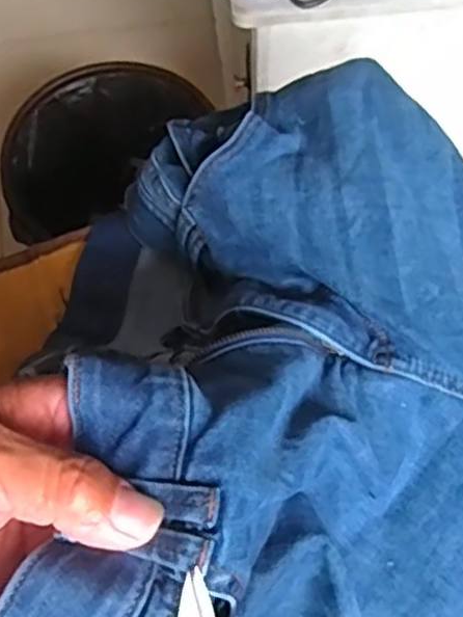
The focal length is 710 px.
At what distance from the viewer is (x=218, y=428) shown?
10.44 inches

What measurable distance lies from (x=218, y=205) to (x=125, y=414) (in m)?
0.20

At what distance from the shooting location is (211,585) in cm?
24.4

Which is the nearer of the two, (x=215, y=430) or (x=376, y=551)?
(x=215, y=430)

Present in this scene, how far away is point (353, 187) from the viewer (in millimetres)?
413

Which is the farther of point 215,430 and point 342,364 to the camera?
point 342,364

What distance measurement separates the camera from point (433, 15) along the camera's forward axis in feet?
2.40

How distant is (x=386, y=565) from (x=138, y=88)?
64.3 cm

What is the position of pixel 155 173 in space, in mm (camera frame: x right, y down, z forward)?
(-51, -90, 491)

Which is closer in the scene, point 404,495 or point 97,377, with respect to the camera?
point 97,377

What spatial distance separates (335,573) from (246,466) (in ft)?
0.34

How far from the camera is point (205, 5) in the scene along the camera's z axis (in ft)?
3.62

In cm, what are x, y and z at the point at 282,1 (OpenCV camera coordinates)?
(5.0, -29.2, 69.2)

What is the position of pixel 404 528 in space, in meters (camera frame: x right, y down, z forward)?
(0.091, 0.115, 0.363)

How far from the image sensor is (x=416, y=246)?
0.39m

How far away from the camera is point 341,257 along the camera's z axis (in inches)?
15.50

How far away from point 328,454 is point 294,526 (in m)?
0.04

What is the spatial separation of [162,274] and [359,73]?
0.632 feet

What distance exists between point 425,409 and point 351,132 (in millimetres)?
178

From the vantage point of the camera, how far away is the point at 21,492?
0.24m

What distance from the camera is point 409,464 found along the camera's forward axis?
14.44 inches
